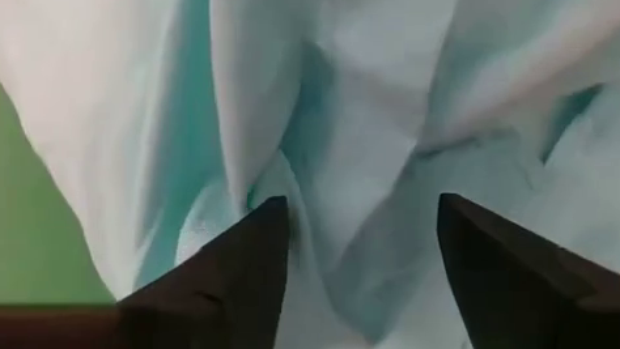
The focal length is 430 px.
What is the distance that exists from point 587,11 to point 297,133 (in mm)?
81

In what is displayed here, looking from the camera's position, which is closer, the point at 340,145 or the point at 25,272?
the point at 340,145

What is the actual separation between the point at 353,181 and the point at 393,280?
4.1 centimetres

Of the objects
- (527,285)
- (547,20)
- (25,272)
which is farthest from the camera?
(25,272)

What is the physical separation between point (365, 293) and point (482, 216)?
0.056 meters

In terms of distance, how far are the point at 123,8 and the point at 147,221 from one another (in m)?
0.059

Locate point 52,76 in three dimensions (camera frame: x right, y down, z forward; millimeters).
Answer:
(-81, -31, 133)

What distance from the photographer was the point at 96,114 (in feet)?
0.409

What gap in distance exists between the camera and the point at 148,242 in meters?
0.120

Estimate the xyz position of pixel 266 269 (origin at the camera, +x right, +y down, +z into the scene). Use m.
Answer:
(-0.008, 0.018, 0.082)

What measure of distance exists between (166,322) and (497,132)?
0.114 metres

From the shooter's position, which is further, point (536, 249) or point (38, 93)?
point (38, 93)

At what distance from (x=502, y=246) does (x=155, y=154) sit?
87 mm

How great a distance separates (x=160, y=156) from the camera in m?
0.115

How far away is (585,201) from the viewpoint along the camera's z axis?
0.431ft

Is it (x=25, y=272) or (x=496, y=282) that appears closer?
(x=496, y=282)

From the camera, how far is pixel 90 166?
13.0 cm

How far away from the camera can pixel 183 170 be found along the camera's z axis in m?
0.118

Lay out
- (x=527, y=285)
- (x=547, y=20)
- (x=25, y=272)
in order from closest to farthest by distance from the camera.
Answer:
(x=527, y=285), (x=547, y=20), (x=25, y=272)

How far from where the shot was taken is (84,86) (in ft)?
0.413

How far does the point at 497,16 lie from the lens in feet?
0.352

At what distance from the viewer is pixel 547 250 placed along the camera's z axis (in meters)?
0.074

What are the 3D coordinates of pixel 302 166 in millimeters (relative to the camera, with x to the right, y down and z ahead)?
(-2, -2, 118)
